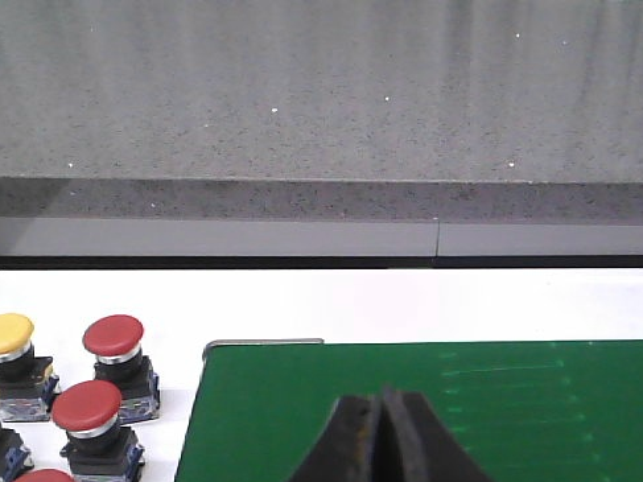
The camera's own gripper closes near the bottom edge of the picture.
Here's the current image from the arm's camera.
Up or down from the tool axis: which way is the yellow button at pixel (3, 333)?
down
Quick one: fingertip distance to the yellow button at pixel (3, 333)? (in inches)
15.7 inches
